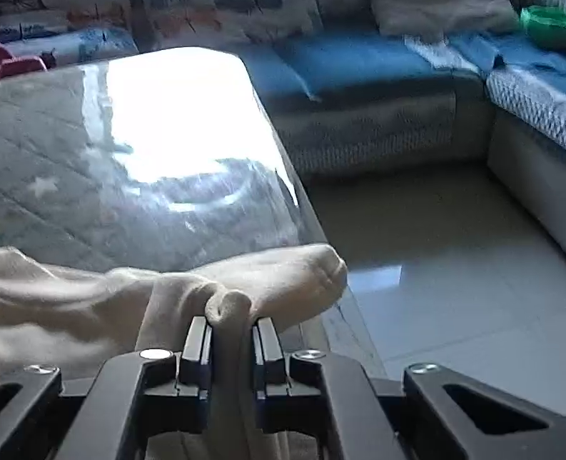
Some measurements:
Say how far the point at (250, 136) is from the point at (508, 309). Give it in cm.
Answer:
99.0
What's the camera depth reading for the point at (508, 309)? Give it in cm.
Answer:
118.0
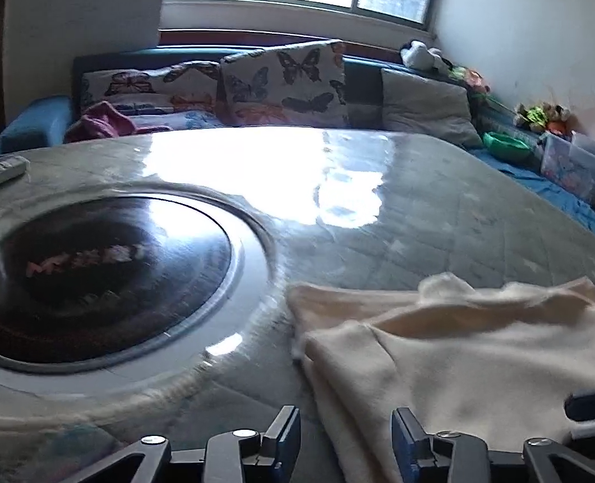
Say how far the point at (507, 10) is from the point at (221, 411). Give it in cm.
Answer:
306.1
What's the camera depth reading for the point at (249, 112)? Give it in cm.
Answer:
185.3
